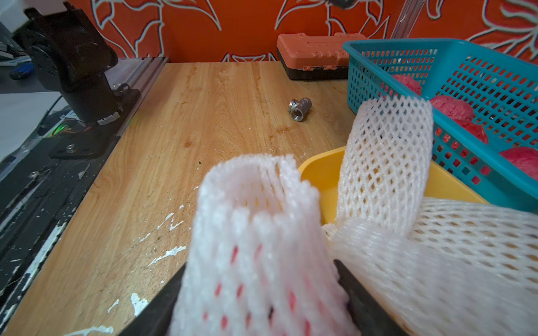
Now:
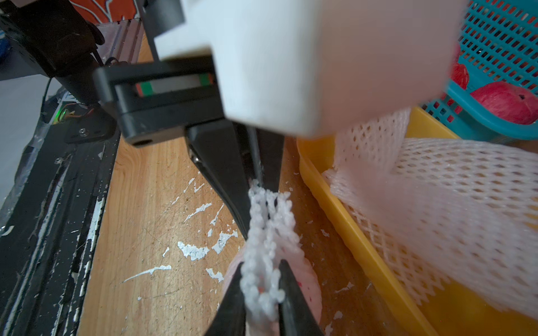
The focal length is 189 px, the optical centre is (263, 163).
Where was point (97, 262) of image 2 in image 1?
[23, 308]
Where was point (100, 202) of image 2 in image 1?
[59, 228]
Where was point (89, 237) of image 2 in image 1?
[29, 270]
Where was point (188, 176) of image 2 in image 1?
[167, 210]
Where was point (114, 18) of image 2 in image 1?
[140, 55]
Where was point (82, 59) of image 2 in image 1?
[94, 78]
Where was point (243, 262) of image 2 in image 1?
moved
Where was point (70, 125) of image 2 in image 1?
[62, 139]
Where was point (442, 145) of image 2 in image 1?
[472, 211]
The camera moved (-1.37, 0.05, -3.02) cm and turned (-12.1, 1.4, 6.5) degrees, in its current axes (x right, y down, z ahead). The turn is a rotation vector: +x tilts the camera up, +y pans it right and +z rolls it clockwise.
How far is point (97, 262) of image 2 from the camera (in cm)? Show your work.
Match in image 1: (23, 308)
Lens distortion: small, but non-square pixels can throw off triangulation
Depth ≈ 21.6 cm
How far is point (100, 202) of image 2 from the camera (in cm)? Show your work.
Match in image 1: (59, 228)
Lens distortion: small
Corrected for the turn = (59, 228) rotated by (12.1, -1.4, -6.5) degrees = (68, 209)
Shift in x = 68 − 100 = -32 px
Pixels from centre = 68 − 263 = -195 px
Depth = (focal length × move right − pixels from centre × move ahead) ÷ shift = (189 × (-1.37) − (-195) × (-3.02)) ÷ (-32) = (-258.93 − 588.9) ÷ (-32) = -847.83 ÷ (-32) = 26.5 cm
